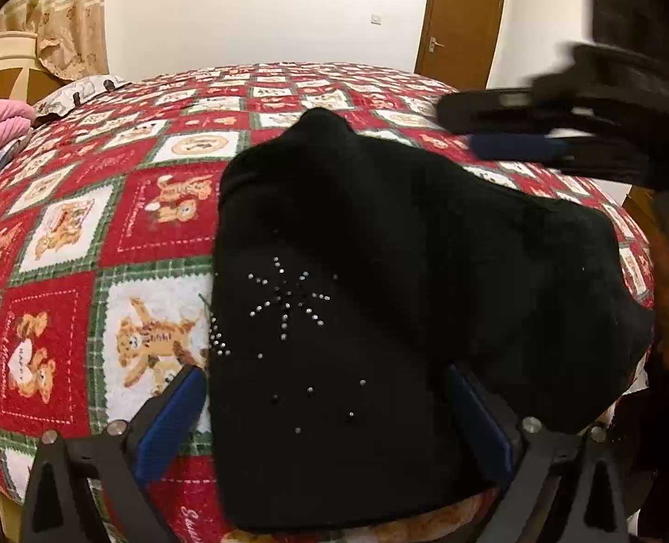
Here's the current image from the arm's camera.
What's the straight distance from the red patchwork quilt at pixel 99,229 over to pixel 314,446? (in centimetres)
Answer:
17.5cm.
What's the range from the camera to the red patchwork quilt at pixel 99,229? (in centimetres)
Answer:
13.2cm.
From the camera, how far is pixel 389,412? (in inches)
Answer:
3.5in.
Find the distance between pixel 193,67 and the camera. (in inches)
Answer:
60.2in.
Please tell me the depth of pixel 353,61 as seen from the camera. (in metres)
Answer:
1.886m.
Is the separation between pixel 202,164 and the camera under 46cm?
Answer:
Yes.
